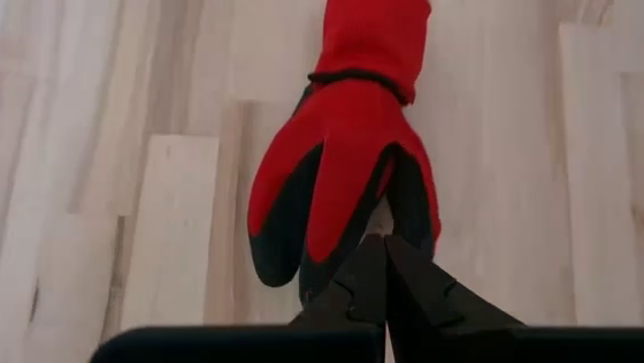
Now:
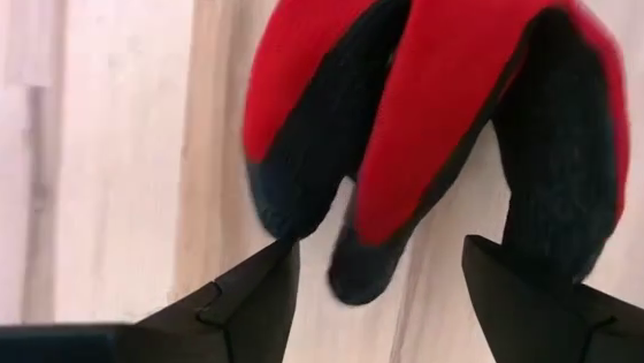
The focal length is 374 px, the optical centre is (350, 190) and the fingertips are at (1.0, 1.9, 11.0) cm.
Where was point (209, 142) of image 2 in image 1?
[226, 234]
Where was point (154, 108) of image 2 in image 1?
[192, 220]
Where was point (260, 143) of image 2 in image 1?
[257, 223]
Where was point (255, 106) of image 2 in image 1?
[254, 203]
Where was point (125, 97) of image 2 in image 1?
[175, 216]
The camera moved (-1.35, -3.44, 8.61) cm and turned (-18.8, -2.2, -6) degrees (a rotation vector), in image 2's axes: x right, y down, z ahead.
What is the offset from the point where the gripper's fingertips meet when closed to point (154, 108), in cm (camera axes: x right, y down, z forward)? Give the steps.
In image 1: (192, 220)
Lens distortion: small
Corrected for the turn = (192, 220) rotated by (18.8, 2.2, 6) degrees = (208, 79)
Shift in x = 208 - 154 = 54 px
Pixels from centre = 208 - 350 = -142 px
Depth = (focal length × move right - pixels from centre × move ahead) / shift = (374 × (-1.35) - (-142) × 8.61) / 54 = (-504.9 - (-1222.62)) / 54 = 717.72 / 54 = 13.3 cm
Right of the camera = (x - centre x) × depth / focal length = (154 - 350) × 13.3 / 374 = -7.0 cm
Down from the camera = (y - centre y) × depth / focal length = (108 - 190) × 13.3 / 374 = -2.9 cm
Offset = (right, down, depth) - fingertips = (-7.0, -2.9, 13.3) - (1.0, 1.9, 11.0) = (-8.0, -4.8, 2.3) cm
If I closed now, would that point be between the fingertips? no
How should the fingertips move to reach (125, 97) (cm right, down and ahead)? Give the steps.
In image 1: (175, 216)
Lens distortion: small
Corrected for the turn = (175, 216) rotated by (18.8, 2.2, 6) degrees = (191, 73)
Shift in x = 191 - 125 = 66 px
Pixels from centre = 191 - 350 = -159 px
Depth = (focal length × move right - pixels from centre × move ahead) / shift = (374 × (-1.35) - (-159) × 8.61) / 66 = (-504.9 - (-1368.99)) / 66 = 864.09 / 66 = 13.1 cm
Right of the camera = (x - centre x) × depth / focal length = (125 - 350) × 13.1 / 374 = -7.9 cm
Down from the camera = (y - centre y) × depth / focal length = (97 - 190) × 13.1 / 374 = -3.3 cm
Offset = (right, down, depth) - fingertips = (-7.9, -3.3, 13.1) - (1.0, 1.9, 11.0) = (-8.9, -5.2, 2.1) cm
If I closed now, would that point be between the fingertips? no
